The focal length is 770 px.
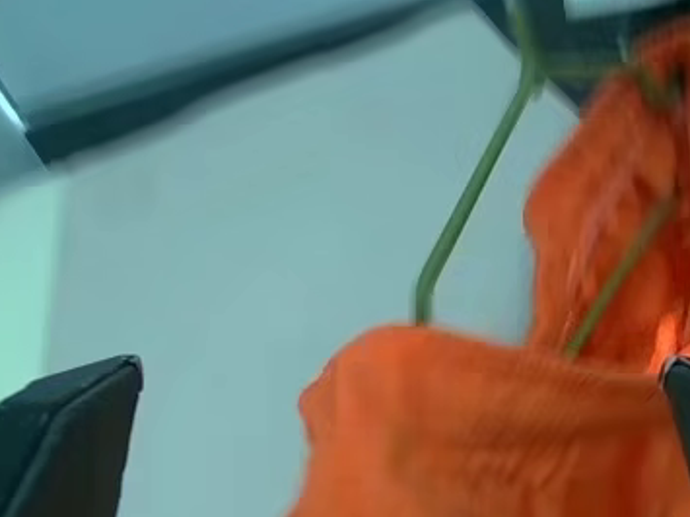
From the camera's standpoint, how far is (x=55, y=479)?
0.232 feet

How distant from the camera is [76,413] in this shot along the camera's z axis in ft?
0.25

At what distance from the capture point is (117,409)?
8.9cm

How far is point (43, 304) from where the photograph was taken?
570mm

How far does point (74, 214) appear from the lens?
66.6 cm

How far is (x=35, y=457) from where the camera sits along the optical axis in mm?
69

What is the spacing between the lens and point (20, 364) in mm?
521
